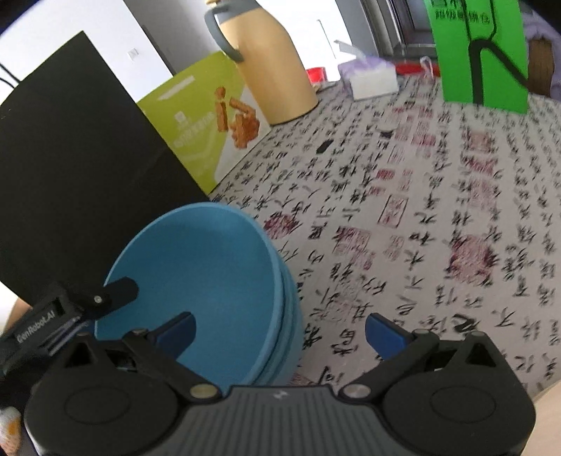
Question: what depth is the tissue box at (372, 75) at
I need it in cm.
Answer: 40.4 centimeters.

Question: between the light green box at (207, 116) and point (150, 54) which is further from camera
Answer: Point (150, 54).

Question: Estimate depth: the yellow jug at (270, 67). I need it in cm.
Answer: 40.7 centimeters.

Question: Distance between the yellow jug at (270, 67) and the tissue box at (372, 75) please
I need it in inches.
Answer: 7.9 inches.

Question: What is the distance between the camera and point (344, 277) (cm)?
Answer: 24.1 centimeters.

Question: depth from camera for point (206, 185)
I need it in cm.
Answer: 42.5 centimeters.

